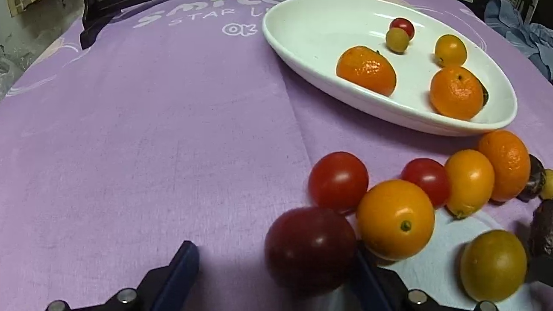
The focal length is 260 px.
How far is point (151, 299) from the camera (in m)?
0.074
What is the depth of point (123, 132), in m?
0.169
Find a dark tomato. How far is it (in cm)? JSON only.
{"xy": [309, 250], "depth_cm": 9.1}
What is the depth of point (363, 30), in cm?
25.7
